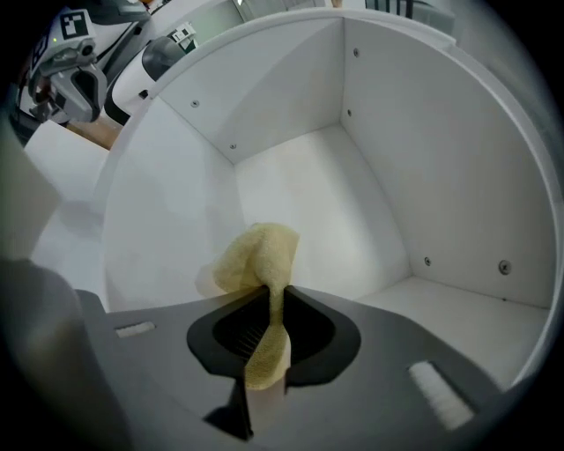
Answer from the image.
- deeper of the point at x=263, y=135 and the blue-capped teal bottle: no blue-capped teal bottle visible
- the point at x=389, y=277 camera range: 0.20 m
